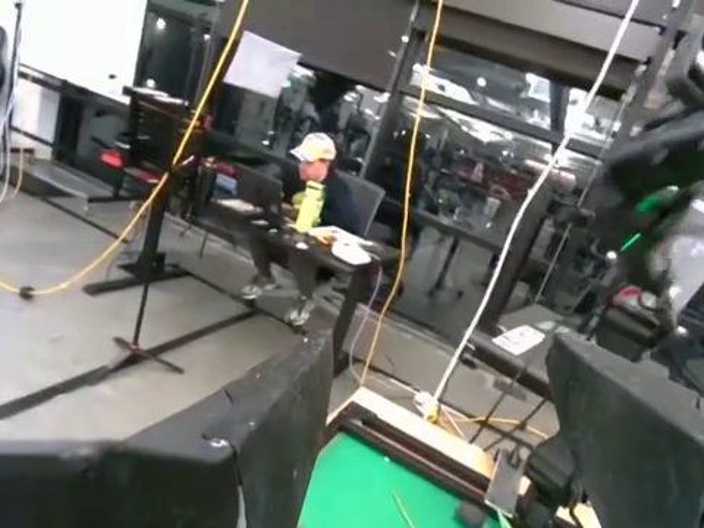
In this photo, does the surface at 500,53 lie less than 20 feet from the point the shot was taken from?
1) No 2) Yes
2

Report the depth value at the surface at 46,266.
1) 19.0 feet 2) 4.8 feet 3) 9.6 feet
3

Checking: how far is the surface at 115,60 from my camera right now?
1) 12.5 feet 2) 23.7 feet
1

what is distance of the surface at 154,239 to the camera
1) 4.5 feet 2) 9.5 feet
2

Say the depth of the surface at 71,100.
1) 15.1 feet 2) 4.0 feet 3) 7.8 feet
1

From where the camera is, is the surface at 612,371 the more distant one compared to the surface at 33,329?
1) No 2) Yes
1

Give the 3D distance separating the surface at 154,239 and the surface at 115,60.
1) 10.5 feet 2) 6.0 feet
2

